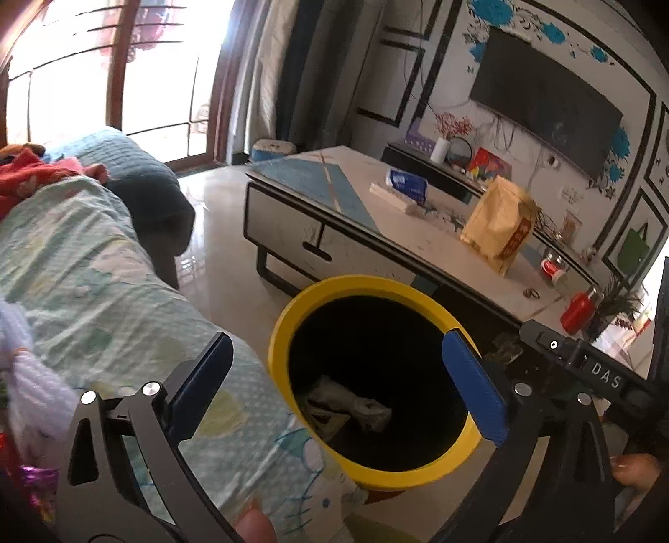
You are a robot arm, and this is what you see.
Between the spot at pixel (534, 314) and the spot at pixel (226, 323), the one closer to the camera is the spot at pixel (534, 314).
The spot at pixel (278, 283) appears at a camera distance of 98.8 centimetres.
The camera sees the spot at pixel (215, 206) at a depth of 135.6 centimetres.
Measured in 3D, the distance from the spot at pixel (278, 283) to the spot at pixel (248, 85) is 140.9 centimetres.
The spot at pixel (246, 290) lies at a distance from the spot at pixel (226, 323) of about 17.3 centimetres.
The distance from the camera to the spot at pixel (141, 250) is 23.5 centimetres.
